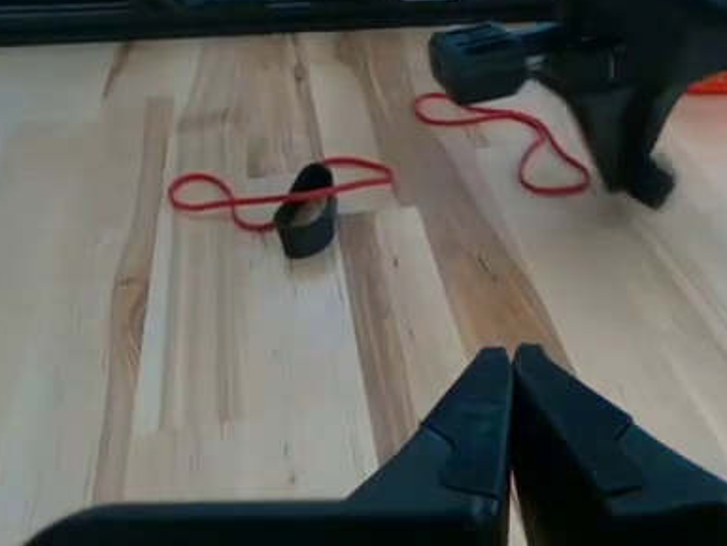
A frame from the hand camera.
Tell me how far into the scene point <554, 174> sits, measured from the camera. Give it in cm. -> around 34.5 centimeters
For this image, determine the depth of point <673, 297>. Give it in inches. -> around 10.8 inches
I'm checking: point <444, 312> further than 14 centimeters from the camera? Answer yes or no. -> yes
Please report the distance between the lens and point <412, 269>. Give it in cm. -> around 29.6 centimeters
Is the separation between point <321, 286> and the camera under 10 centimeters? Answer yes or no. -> no
